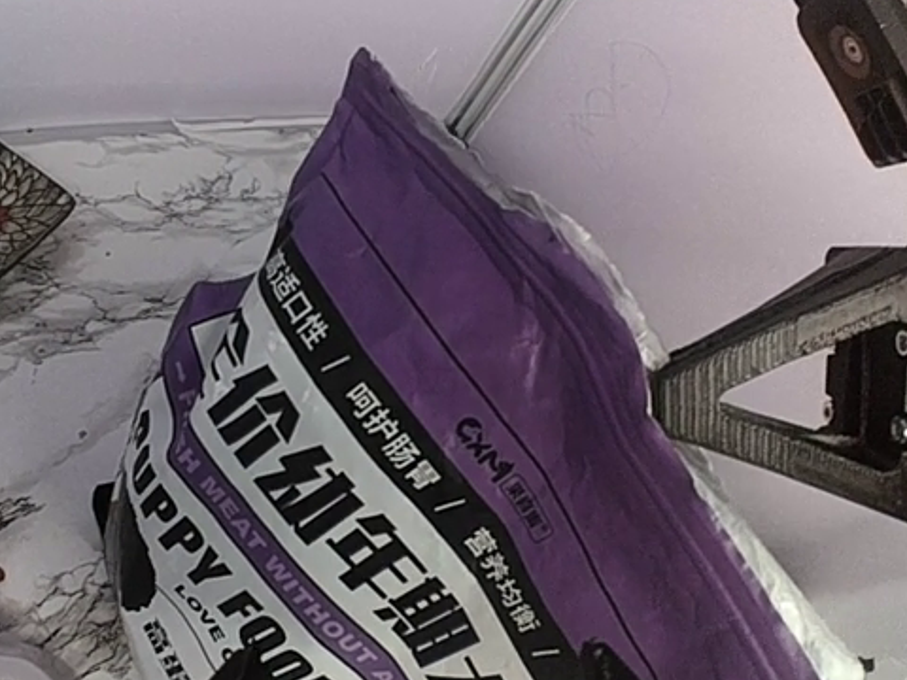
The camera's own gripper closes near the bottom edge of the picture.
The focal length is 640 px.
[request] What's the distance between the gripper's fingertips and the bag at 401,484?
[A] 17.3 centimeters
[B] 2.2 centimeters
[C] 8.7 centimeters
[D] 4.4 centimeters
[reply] [C] 8.7 centimeters
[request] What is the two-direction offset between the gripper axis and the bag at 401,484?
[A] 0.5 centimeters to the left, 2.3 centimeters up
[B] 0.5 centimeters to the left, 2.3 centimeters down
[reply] [B] 0.5 centimeters to the left, 2.3 centimeters down
